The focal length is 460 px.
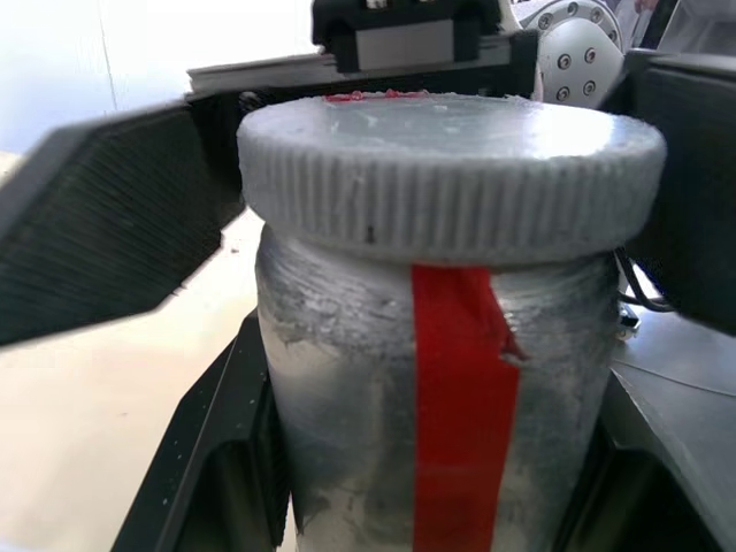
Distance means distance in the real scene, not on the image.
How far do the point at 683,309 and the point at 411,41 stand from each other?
6.2 centimetres

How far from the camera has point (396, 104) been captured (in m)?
0.070

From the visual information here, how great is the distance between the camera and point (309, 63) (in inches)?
3.46

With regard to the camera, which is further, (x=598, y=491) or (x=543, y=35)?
(x=543, y=35)

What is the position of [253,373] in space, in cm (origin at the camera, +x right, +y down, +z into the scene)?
(-1.6, 1.4, 6.6)

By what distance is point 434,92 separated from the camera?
3.30 inches

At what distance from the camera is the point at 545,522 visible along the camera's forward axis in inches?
2.45

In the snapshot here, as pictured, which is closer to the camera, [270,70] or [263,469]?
[263,469]

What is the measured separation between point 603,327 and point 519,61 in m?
0.052

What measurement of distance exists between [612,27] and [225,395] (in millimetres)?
209

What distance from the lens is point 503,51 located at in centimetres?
8.1

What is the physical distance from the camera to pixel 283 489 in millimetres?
68

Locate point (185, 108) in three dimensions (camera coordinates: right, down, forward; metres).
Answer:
(-0.031, -0.029, 0.077)

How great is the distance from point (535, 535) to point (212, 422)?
0.047 m

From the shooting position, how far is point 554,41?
18.3 centimetres

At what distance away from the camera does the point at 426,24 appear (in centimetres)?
7.8

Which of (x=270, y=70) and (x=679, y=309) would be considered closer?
(x=679, y=309)

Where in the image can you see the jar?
(443, 403)
